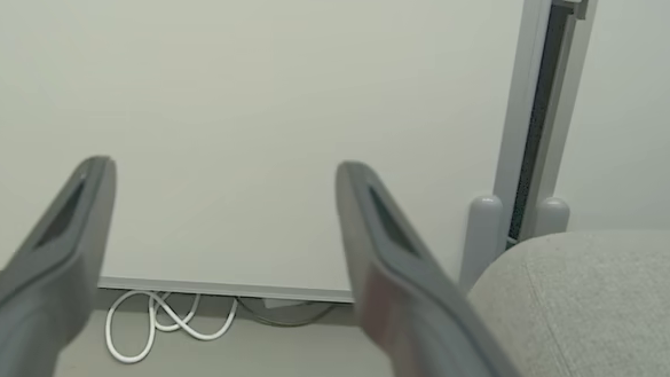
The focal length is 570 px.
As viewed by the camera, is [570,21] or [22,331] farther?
[570,21]

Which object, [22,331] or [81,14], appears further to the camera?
[81,14]

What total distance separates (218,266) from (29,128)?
339mm

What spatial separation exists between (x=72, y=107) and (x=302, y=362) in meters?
0.490

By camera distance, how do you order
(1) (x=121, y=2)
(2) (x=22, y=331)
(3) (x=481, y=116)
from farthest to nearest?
(3) (x=481, y=116) > (1) (x=121, y=2) > (2) (x=22, y=331)

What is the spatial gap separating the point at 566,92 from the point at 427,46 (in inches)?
6.95

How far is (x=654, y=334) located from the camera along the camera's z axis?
15.10 inches

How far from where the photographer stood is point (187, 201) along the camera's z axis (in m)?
0.784

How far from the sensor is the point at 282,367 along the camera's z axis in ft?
2.711

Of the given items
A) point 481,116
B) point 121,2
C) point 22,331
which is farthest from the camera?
point 481,116

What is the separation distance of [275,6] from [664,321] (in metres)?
0.491

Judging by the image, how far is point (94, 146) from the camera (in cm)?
73.4

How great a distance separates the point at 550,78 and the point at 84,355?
74.0 centimetres

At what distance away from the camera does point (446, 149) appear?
76.0cm

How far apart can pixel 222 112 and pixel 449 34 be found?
295 mm

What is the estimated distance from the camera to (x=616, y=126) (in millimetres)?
752

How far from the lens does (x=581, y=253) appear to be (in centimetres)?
48.1

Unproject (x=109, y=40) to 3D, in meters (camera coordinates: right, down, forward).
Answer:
(-0.288, -0.189, 0.673)

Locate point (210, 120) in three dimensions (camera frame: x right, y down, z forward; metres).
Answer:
(-0.166, -0.090, 0.729)

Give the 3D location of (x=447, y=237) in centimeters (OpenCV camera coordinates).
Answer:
(14.9, 6.6, 82.1)

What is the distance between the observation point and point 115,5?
25.72 inches

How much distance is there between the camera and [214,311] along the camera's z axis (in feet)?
3.013

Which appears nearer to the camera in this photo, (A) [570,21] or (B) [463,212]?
(A) [570,21]
